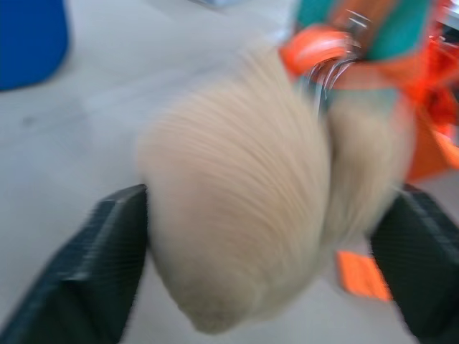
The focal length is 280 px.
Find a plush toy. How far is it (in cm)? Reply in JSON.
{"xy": [236, 214], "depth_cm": 6.3}
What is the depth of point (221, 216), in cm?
6.4
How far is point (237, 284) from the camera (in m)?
0.06
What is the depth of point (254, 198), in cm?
6.3
